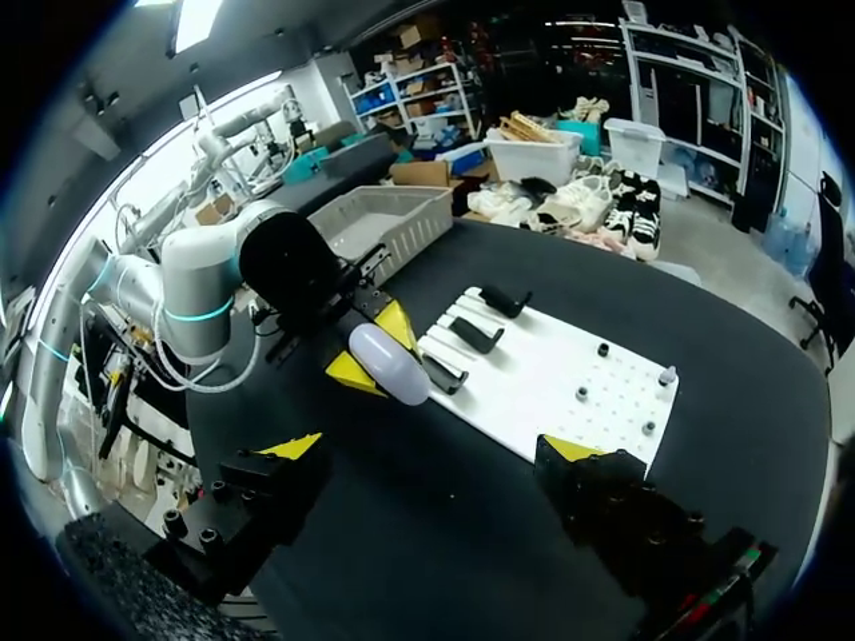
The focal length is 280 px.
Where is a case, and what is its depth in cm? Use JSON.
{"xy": [386, 365], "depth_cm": 14.3}
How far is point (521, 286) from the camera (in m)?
0.38
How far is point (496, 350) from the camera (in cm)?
31.3
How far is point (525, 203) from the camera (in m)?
0.89
